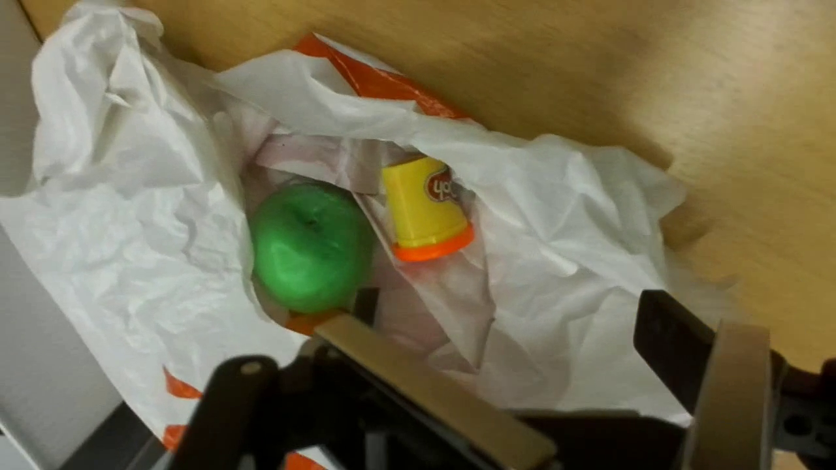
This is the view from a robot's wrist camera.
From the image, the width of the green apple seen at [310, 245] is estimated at 7.3 centimeters.
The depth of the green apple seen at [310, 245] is 27.8 centimeters.
